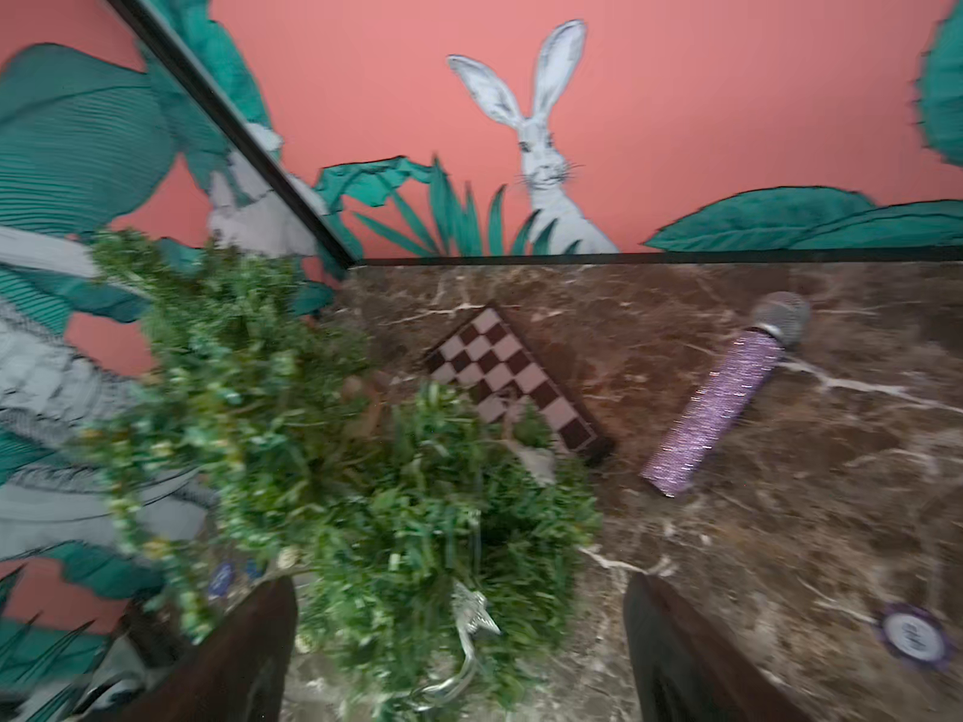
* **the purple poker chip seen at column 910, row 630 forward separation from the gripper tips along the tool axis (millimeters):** 129
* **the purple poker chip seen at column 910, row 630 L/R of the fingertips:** right
